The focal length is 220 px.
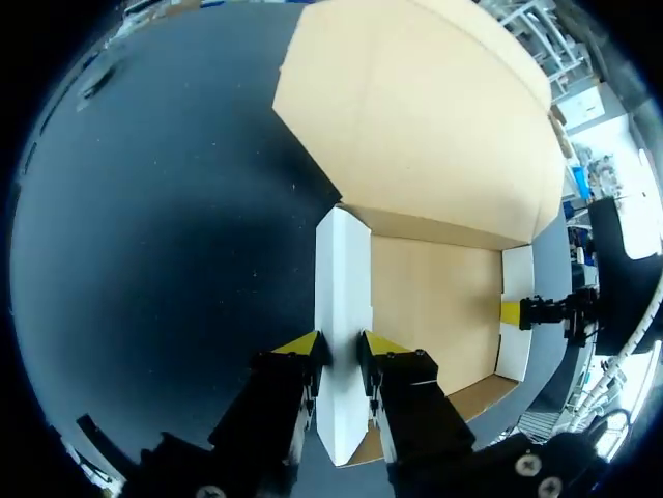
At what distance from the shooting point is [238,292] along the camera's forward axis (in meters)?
0.113

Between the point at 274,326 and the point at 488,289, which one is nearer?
the point at 274,326

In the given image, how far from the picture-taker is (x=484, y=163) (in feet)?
0.347

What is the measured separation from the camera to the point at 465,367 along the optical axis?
16.0 centimetres

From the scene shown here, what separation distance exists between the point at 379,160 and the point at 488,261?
6.54 inches

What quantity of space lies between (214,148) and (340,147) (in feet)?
0.309

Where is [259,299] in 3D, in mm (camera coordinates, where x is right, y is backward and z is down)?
(-47, -117, 24)

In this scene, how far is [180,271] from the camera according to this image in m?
0.103

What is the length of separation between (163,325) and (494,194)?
0.744 ft

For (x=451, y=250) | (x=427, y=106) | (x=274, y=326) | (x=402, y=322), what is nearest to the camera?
(x=427, y=106)

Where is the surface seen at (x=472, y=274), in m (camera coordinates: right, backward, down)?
(0.120, -0.173, 0.016)

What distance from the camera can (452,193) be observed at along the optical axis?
10.7cm

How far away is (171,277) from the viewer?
0.100 meters

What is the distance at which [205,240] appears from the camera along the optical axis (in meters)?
0.110

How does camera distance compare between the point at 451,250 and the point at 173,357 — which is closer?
the point at 173,357

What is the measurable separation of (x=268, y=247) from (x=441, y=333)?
144 millimetres

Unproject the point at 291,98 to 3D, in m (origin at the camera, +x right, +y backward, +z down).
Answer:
(-0.020, -0.070, -0.065)

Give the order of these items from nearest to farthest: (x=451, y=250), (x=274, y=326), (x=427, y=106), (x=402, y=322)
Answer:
(x=427, y=106), (x=274, y=326), (x=402, y=322), (x=451, y=250)

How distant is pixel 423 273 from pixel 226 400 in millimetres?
163

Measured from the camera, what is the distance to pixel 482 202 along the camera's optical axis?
0.378 feet

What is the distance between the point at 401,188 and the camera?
9.9cm

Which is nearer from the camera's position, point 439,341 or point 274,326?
point 274,326

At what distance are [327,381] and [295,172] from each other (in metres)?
0.126
